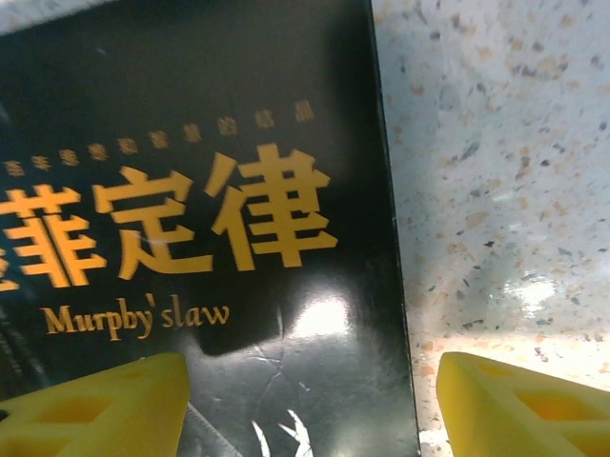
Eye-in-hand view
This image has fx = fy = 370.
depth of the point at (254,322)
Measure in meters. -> 0.095 meters or so.
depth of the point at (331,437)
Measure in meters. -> 0.107 meters or so.
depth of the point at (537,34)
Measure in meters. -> 0.076 meters or so.
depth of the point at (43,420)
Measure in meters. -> 0.063 meters or so.
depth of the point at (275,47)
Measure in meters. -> 0.072 meters or so.
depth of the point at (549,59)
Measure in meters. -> 0.077 meters or so.
